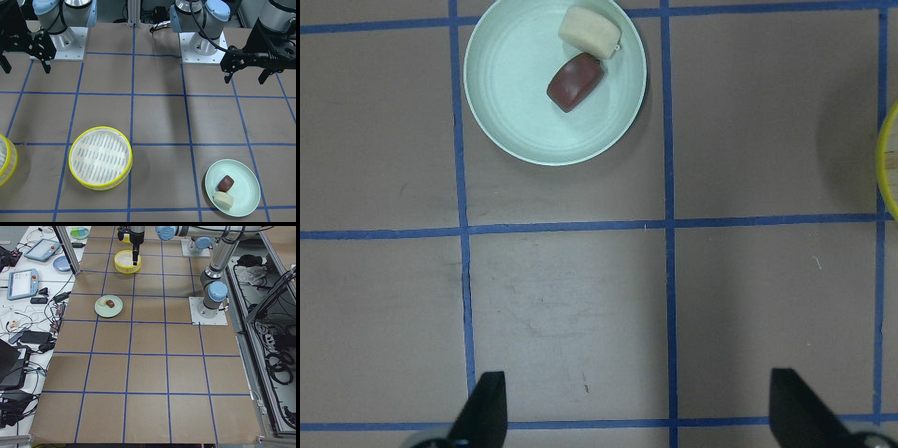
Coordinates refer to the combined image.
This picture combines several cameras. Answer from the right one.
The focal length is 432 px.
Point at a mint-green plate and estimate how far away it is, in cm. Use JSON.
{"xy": [516, 104], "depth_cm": 49.6}
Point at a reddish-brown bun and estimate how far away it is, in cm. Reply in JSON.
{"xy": [576, 83], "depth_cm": 45.7}
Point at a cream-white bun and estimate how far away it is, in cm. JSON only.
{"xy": [590, 31], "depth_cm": 46.5}
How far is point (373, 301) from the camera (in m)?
0.521
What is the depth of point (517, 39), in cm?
49.0
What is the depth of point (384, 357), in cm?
52.5
